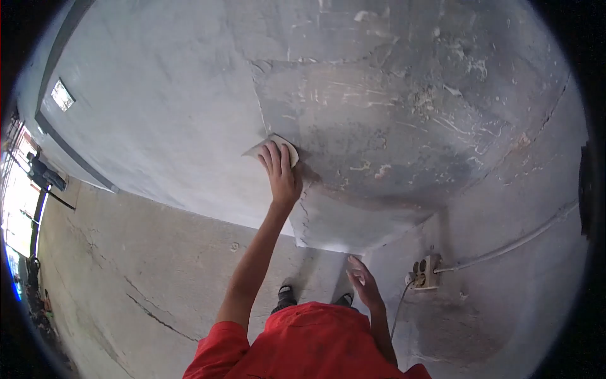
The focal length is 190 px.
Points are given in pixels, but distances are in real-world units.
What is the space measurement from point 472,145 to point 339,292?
133.2 centimetres

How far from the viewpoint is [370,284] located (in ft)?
1.434

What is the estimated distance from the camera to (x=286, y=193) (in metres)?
0.437

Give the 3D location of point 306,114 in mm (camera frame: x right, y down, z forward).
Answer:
(13, -124, 299)

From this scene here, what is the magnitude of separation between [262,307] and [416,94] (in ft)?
4.936

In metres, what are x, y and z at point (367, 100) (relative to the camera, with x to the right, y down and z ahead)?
(0.100, -0.131, 0.247)

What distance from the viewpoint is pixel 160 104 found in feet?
1.319

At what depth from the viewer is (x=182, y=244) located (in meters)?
1.489

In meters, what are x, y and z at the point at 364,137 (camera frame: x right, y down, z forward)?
(0.118, -0.094, 0.320)

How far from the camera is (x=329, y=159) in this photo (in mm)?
402

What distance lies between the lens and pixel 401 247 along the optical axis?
0.729m

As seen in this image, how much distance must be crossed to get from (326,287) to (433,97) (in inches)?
53.94

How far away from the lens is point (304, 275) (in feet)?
4.412

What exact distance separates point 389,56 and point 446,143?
0.214m

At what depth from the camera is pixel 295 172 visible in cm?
43.3

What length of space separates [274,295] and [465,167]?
1403 millimetres

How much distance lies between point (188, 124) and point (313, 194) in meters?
0.428

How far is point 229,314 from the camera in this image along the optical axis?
29.9cm
